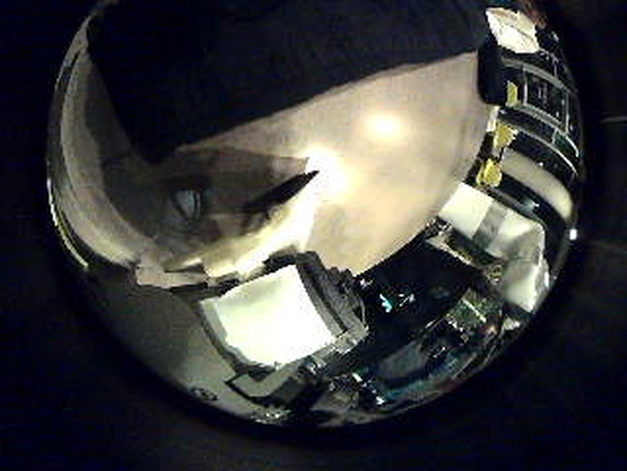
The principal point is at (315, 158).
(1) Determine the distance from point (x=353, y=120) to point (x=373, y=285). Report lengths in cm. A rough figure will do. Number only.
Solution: 32
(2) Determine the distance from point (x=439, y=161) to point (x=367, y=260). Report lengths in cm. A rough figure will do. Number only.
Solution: 11
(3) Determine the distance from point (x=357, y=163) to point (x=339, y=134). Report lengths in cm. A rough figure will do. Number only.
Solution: 2
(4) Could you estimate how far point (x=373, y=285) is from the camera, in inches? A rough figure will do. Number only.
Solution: 9
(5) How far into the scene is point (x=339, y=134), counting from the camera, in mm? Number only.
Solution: 61
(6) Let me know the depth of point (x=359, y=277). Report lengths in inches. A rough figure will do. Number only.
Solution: 9
